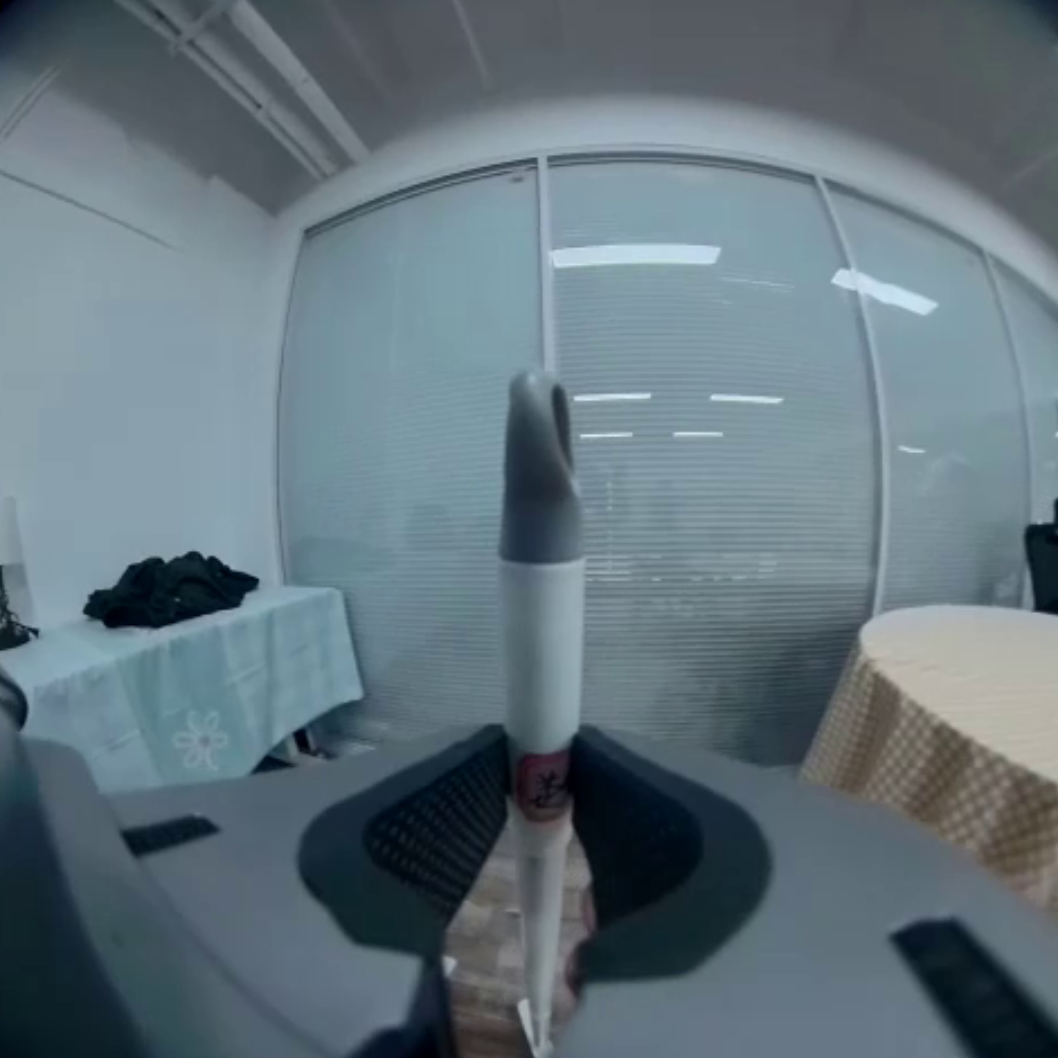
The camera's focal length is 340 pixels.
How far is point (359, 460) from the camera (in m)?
1.06
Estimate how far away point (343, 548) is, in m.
1.11
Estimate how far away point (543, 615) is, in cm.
8.5
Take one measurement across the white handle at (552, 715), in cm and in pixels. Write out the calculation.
Physical size ≈ 2.1 cm
Endpoints: (507, 715), (579, 715)
Size in the image = 579 − 507 = 72 px
